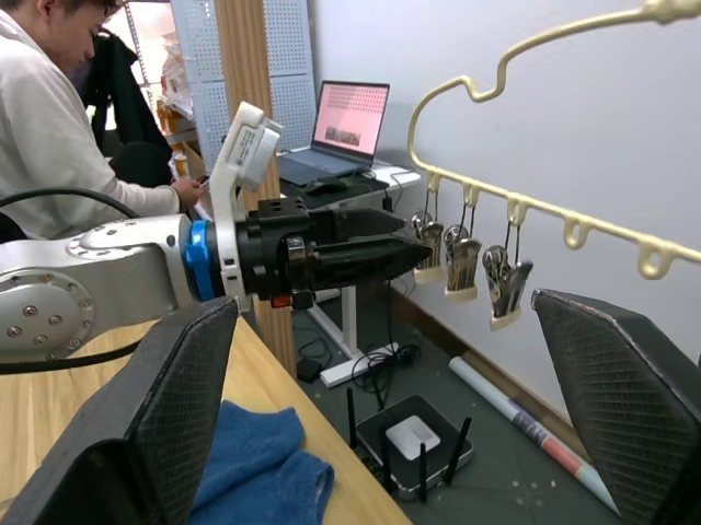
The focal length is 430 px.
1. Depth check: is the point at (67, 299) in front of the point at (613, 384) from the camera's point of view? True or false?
False.
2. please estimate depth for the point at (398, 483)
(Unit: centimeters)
Roughly 100.5 cm.
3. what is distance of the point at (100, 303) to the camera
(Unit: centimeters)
Roughly 23.2 cm.
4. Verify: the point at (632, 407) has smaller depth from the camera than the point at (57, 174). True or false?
True.
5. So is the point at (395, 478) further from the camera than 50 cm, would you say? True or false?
True.
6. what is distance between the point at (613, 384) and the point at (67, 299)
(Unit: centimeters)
Roughly 24.0 cm.
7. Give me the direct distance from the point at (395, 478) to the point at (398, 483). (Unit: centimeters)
Roughly 1.4 cm.
